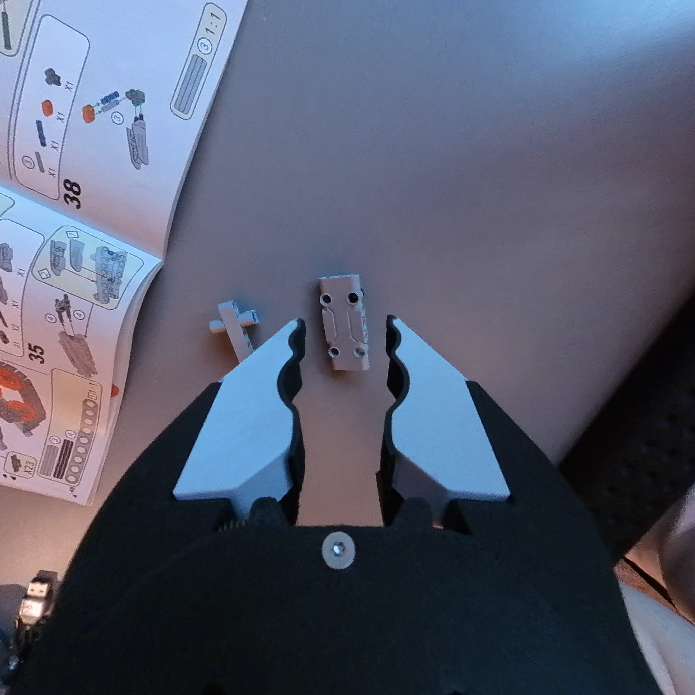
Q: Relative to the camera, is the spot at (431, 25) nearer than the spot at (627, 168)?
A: yes
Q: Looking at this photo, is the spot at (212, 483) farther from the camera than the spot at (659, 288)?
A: no
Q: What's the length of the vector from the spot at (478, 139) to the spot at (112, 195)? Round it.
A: ~19 cm
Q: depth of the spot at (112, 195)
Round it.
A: ~14 cm
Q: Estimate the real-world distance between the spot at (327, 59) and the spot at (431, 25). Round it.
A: ~5 cm
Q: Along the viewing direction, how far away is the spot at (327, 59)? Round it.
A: ~14 cm
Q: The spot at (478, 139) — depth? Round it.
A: ~15 cm
